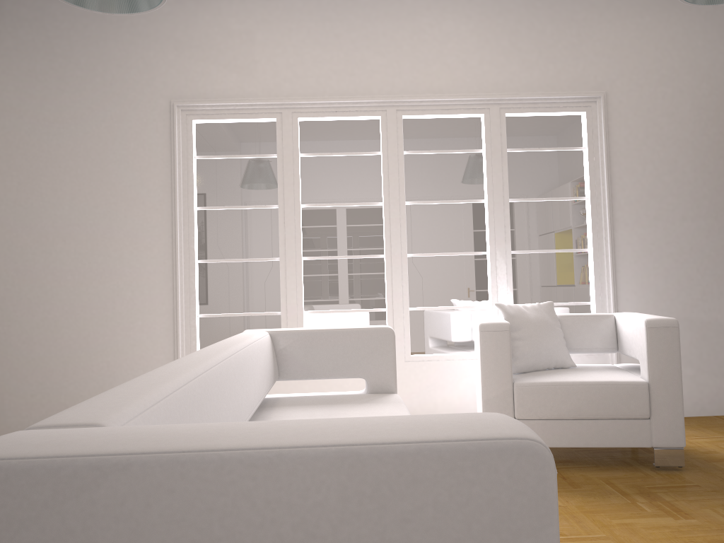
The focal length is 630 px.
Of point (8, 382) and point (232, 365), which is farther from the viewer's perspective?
point (8, 382)

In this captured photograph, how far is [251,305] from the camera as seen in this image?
475 cm

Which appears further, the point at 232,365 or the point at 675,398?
the point at 675,398

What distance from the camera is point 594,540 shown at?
2549 millimetres

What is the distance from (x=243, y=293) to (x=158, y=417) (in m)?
3.58

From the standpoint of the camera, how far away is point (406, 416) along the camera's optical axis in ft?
3.17

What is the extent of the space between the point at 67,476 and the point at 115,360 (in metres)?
4.14

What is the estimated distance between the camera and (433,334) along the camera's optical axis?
479 cm

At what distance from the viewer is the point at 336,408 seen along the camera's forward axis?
278cm

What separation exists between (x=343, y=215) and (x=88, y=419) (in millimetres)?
3847

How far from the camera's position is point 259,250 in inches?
188

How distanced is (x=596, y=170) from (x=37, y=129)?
4.26 metres

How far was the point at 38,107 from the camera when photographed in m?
4.72

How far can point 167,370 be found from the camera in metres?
1.62

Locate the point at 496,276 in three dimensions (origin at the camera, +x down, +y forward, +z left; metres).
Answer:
(0.14, 4.79, -1.03)

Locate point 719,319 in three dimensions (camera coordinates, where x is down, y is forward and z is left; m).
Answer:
(0.47, 4.82, -2.75)

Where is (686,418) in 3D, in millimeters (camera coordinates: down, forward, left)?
(1206, 4711, -2441)

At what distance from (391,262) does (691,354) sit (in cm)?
241

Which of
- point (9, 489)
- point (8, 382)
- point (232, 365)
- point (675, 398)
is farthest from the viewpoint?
point (8, 382)

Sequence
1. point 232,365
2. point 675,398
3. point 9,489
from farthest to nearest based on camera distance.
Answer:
point 675,398 > point 232,365 > point 9,489

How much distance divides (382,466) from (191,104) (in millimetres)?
4369

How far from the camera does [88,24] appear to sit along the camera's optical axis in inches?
188

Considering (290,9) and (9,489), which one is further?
(290,9)
